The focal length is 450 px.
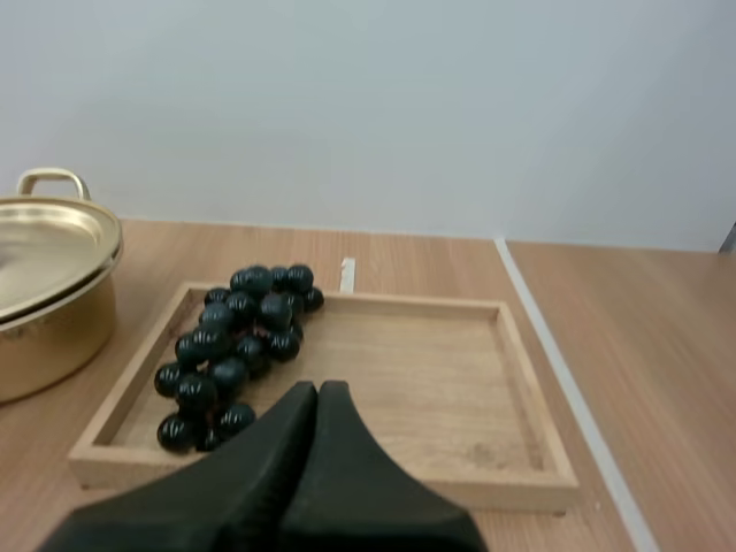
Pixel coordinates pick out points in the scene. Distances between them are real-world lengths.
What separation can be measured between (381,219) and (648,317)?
10.79 inches

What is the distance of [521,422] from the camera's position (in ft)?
0.919

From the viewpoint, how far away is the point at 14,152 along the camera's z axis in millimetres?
451

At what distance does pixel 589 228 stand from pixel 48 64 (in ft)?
1.846

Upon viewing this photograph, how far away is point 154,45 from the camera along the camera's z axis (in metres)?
0.395

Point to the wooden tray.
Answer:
[460,378]

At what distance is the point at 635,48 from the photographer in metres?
0.394

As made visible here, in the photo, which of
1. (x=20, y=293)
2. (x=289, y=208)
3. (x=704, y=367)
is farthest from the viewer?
(x=289, y=208)

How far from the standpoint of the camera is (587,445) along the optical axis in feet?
0.911

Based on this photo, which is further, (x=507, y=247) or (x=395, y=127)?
(x=507, y=247)

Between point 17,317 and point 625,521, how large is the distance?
1.146 feet

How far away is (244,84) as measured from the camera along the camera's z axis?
16.28 inches

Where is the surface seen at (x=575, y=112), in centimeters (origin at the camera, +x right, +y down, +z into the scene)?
(19.6, -16.2, 42.5)

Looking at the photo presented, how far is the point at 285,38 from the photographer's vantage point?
0.392m

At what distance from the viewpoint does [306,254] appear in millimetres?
450

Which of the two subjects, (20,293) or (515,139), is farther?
(515,139)

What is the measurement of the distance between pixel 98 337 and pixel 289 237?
216 millimetres

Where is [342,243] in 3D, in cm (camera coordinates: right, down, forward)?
(-3.0, -3.9, 47.3)
